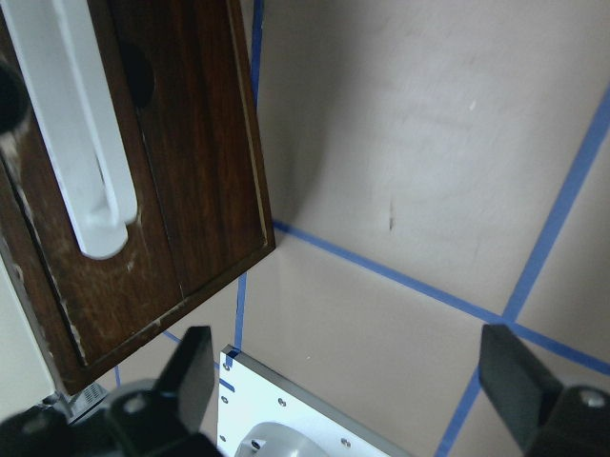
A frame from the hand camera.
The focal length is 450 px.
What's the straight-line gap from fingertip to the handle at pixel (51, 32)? approx. 19.5 cm
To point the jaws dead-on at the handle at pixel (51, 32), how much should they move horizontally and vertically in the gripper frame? left by 13.7 cm; up by 11.8 cm
